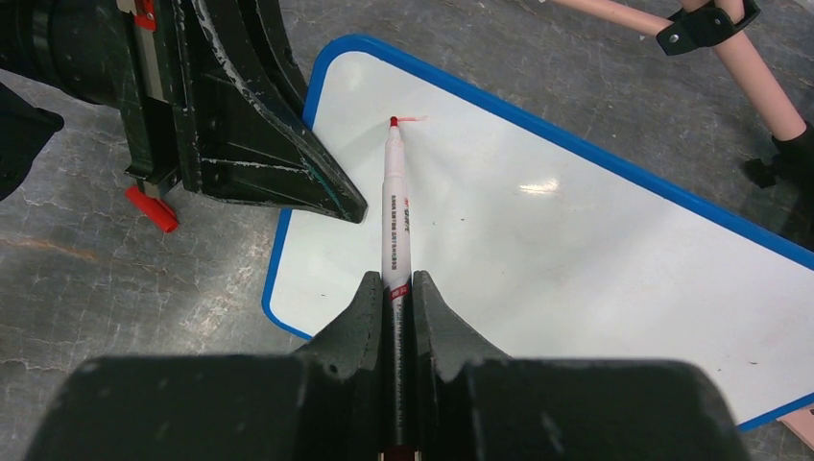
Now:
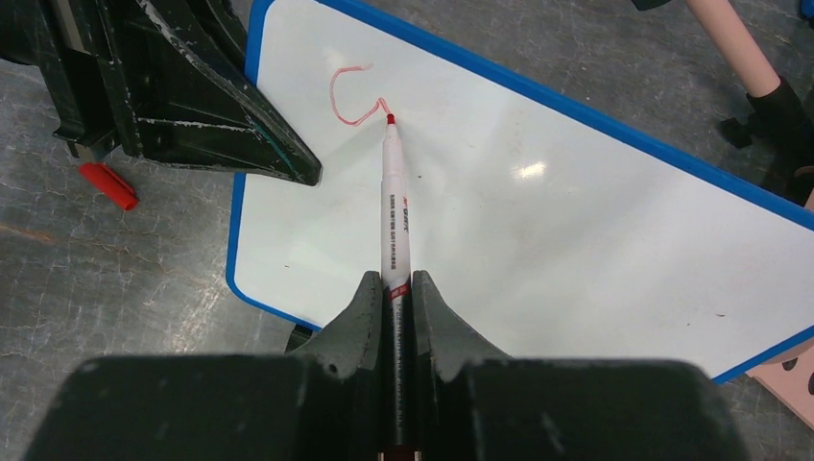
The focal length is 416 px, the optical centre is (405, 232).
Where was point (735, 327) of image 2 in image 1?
[766, 373]
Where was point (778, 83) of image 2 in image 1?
[803, 127]
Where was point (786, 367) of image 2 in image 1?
[812, 412]
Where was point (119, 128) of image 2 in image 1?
[182, 166]
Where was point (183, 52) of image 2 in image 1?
[252, 102]
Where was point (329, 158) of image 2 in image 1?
[373, 197]
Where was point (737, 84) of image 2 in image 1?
[761, 124]
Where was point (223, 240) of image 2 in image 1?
[259, 265]
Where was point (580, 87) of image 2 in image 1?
[606, 125]
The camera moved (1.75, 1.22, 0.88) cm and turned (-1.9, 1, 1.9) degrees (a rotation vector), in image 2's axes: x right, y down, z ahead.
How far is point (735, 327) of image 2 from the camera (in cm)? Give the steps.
Same point in image 1: (766, 373)
Lens distortion: small
Corrected for the turn = (766, 373) rotated by (1.9, -1, -1.9) degrees = (754, 344)
Parallax in x = 754 - 735 = 19 px
Pixels from centre = 754 - 405 = 349 px
Depth = (focal length · move right - pixels from centre · move ahead) / parallax = (416 · 1.75 - 349 · 0.88) / 19 = (728 - 307.12) / 19 = 420.88 / 19 = 22.2 cm
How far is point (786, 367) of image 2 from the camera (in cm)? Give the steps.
Same point in image 1: (812, 412)
Lens distortion: small
Corrected for the turn = (812, 412) rotated by (1.9, -1, -1.9) degrees = (798, 380)
Parallax in y = 380 - 367 = 13 px
Pixels from centre = 380 - 232 = 148 px
Depth = (focal length · move down - pixels from centre · move ahead) / parallax = (416 · 1.22 - 148 · 0.88) / 13 = (507.52 - 130.24) / 13 = 377.28 / 13 = 29.0 cm
